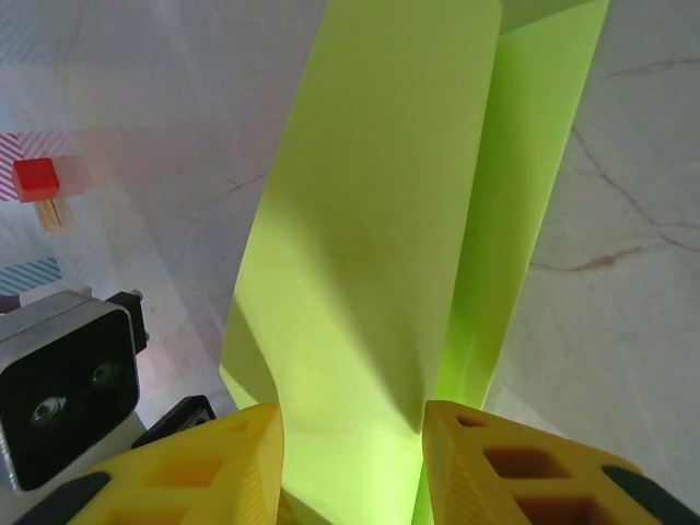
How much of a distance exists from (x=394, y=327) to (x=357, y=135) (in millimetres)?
38

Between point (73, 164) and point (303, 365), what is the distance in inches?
13.61

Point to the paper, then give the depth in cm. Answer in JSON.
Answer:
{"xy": [383, 219], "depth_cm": 8.1}

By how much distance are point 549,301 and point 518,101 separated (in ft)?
0.128

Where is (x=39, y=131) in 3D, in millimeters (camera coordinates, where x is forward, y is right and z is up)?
(418, -300, 130)

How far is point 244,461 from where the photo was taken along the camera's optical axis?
0.220ft

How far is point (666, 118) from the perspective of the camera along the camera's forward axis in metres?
0.064

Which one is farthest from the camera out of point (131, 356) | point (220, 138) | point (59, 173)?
point (59, 173)

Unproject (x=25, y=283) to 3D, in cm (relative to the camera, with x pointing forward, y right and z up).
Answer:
(59.8, -44.9, -2.8)

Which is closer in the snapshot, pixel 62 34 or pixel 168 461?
pixel 168 461

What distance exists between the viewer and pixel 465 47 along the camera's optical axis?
69 mm

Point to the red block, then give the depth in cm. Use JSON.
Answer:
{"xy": [35, 176], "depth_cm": 40.8}

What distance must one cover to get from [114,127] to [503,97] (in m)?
0.245

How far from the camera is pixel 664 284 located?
7.0 cm

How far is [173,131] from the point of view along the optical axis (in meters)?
0.193

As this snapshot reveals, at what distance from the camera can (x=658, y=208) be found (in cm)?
6.8

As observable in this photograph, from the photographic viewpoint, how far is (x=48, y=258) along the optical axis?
0.616m

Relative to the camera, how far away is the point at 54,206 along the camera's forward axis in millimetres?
468

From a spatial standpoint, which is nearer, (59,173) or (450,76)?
(450,76)
